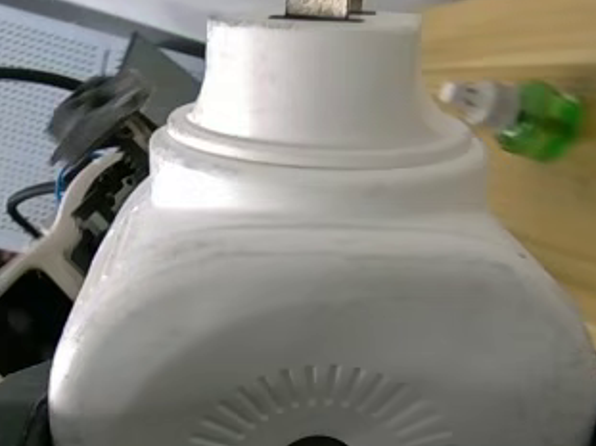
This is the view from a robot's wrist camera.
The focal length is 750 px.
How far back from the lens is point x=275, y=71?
The camera is 7.1 cm from point x=275, y=71.
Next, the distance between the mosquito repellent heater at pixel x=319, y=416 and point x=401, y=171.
Just about 2.5 cm.
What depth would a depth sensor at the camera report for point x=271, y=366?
That's 7.0 cm.
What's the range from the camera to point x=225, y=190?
That's 7.3 cm.
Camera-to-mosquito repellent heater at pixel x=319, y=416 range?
7.3 cm, roughly.
